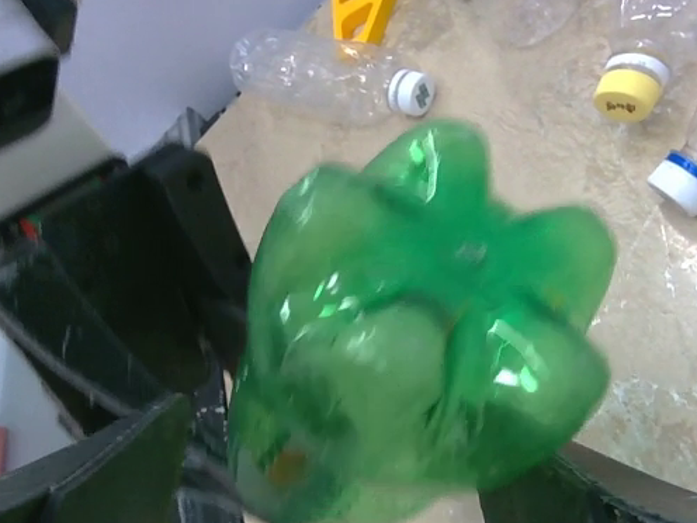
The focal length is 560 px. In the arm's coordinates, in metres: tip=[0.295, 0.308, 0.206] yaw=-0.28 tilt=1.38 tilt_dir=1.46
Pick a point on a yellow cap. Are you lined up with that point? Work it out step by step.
Yellow cap: at (626, 94)
Spot straight below the gripper: (572, 496)
Gap right in the image ≈ 0.078 m
Gap up in the image ≈ 0.180 m
Image right, in the arm's axes = (cos(yaw), sin(yaw)) = (cos(-0.28), sin(-0.28)) = (0.961, -0.276)
Image up, in the arm's axes = (-sin(yaw), cos(yaw)) = (0.276, 0.961)
Move = gap right × image right + gap up × image up = 0.078 × (0.961, -0.276) + 0.180 × (0.276, 0.961) = (0.125, 0.151) m
Goal = tip + move = (0.295, 0.308) + (0.125, 0.151) = (0.420, 0.459) m
Distance to move = √(0.125² + 0.151²) = 0.196 m
Lined up (within 0.02 m)? 0.196 ≥ 0.02, so no
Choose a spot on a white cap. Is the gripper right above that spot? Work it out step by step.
White cap: at (411, 92)
Spot straight below the gripper: (572, 496)
Gap right in the image ≈ -0.048 m
Gap up in the image ≈ 0.288 m
Image right, in the arm's axes = (cos(yaw), sin(yaw)) = (cos(-0.28), sin(-0.28)) = (0.961, -0.276)
Image up, in the arm's axes = (-sin(yaw), cos(yaw)) = (0.276, 0.961)
Move = gap right × image right + gap up × image up = -0.048 × (0.961, -0.276) + 0.288 × (0.276, 0.961) = (0.033, 0.290) m
Goal = tip + move = (0.295, 0.308) + (0.033, 0.290) = (0.328, 0.598) m
Distance to move = √(0.033² + 0.290²) = 0.292 m
Lined up (within 0.02 m)? 0.292 ≥ 0.02, so no
